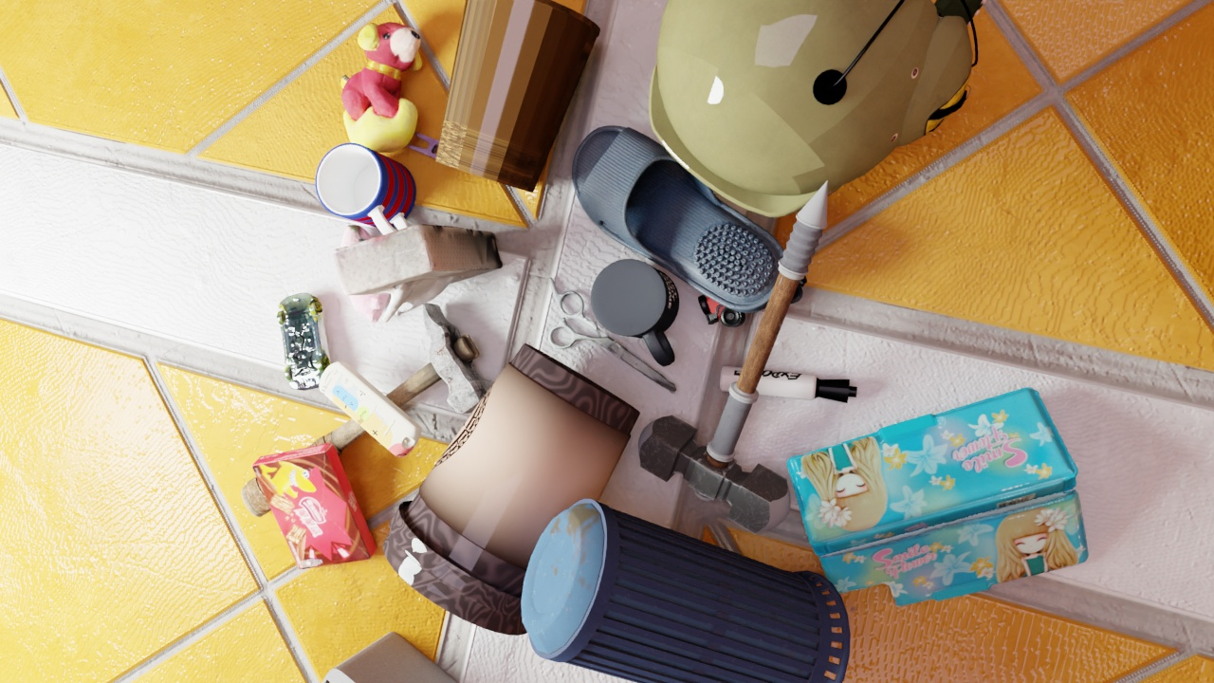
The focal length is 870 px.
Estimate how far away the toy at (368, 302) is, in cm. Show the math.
Edges: (357, 225), (374, 322)
Real size across the line of sight ~ 10.2 cm
Size in the image = sqrt((374 - 357)**2 + (322 - 225)**2) = 98 px
Distance = focal length * real size / size in the image = 870 * 10.2 / 98 = 90.6 cm
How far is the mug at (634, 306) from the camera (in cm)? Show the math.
Edges: (659, 270), (659, 364)
Real size across the line of sight ~ 9.0 cm
Size in the image = 364 - 270 = 94 px
Distance = focal length * real size / size in the image = 870 * 9.0 / 94 = 83.3 cm
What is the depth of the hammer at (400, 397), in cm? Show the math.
Edges: (258, 517), (452, 324)
Real size across the line of sight ~ 29.0 cm
Size in the image = sqrt((452 - 258)**2 + (517 - 324)**2) = 274 px
Distance = focal length * real size / size in the image = 870 * 29.0 / 274 = 92.1 cm
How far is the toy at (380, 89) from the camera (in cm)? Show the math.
Edges: (387, 22), (378, 152)
Real size across the line of sight ~ 13.7 cm
Size in the image = sqrt((387 - 378)**2 + (152 - 22)**2) = 130 px
Distance = focal length * real size / size in the image = 870 * 13.7 / 130 = 91.7 cm
